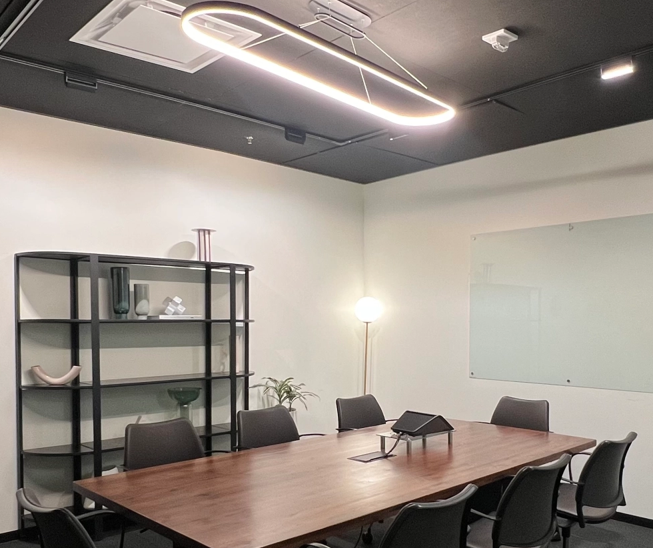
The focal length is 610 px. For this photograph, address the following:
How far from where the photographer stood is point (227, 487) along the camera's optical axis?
2.72 metres

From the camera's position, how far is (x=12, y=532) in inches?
179

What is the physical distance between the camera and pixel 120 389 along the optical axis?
16.6ft

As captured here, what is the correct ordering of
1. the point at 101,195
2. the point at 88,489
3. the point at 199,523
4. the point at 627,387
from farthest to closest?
the point at 101,195, the point at 627,387, the point at 88,489, the point at 199,523

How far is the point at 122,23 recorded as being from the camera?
340cm

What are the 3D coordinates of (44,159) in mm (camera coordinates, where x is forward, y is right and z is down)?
(4944, -2015, -790)

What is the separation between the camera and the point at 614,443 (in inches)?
115

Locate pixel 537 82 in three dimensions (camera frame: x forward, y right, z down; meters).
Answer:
(3.82, 1.35, -1.18)

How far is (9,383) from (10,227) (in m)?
1.12

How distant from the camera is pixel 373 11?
10.1 feet

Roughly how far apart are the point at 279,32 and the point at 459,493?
217 centimetres

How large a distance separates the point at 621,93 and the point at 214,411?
162 inches

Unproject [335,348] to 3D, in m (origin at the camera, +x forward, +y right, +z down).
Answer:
(6.44, 0.14, 0.82)

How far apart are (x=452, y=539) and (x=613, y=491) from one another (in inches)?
58.2

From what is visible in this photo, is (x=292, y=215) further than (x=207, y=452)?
Yes

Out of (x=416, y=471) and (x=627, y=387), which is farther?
(x=627, y=387)

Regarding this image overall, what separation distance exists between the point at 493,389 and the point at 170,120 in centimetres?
350

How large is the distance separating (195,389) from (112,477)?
2.16 m

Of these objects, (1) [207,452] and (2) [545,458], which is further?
(1) [207,452]

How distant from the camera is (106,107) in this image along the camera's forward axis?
4.75 m

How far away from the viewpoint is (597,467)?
288 centimetres

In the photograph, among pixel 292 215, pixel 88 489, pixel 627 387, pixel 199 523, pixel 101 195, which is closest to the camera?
pixel 199 523

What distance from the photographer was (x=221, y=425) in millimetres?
5464
